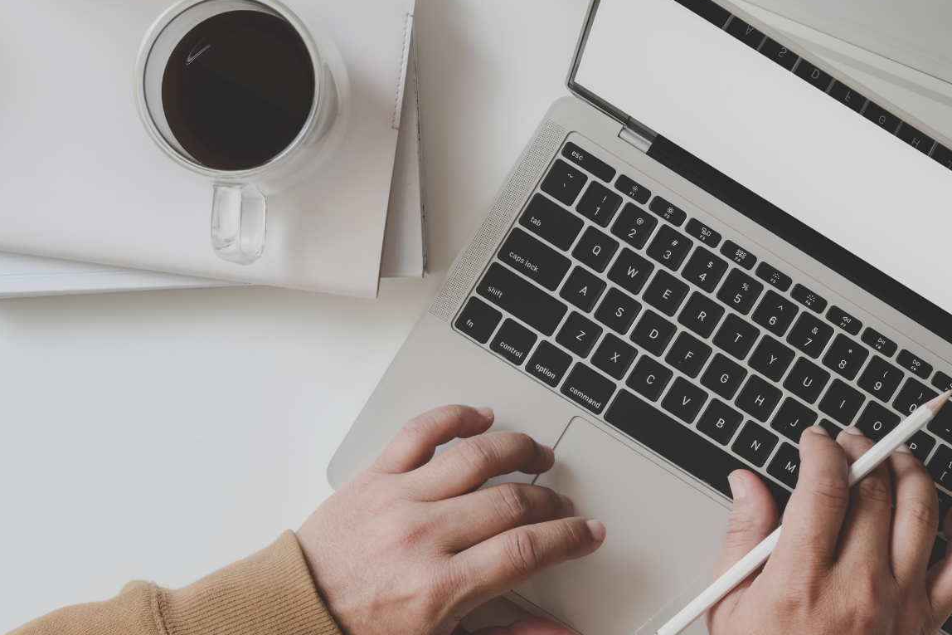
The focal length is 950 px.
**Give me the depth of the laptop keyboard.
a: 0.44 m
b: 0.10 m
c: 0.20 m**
a

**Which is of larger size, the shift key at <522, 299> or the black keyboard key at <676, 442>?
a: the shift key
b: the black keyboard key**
b

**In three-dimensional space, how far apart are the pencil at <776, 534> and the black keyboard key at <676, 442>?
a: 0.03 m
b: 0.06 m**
b

